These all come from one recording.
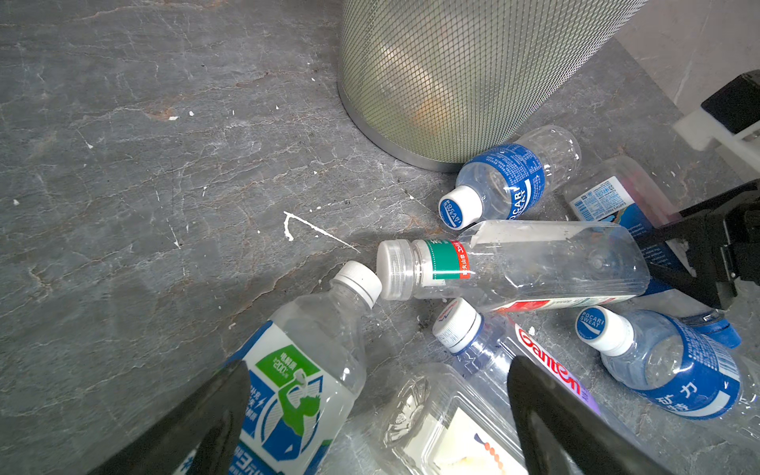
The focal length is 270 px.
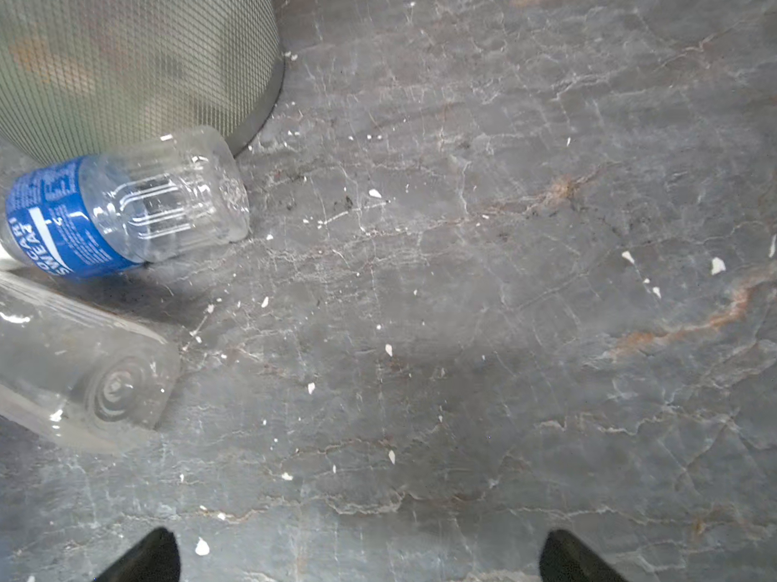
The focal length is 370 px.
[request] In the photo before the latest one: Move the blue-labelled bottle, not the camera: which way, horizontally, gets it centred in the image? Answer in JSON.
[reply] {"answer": "left"}
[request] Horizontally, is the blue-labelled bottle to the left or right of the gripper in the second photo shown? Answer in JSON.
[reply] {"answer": "left"}
